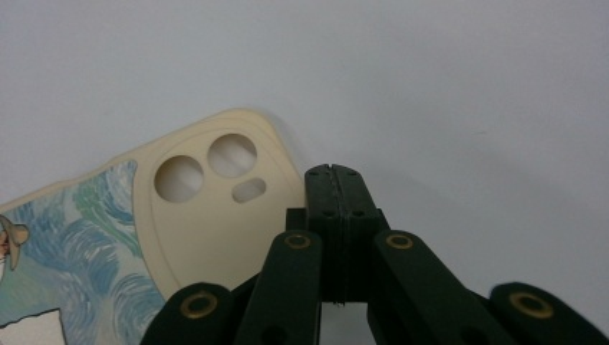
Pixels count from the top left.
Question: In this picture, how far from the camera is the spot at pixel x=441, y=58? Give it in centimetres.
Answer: 14.7 centimeters.

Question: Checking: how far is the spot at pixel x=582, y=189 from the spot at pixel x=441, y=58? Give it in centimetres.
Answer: 8.2 centimeters.

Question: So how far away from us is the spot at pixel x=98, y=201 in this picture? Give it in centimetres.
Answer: 12.0 centimeters.

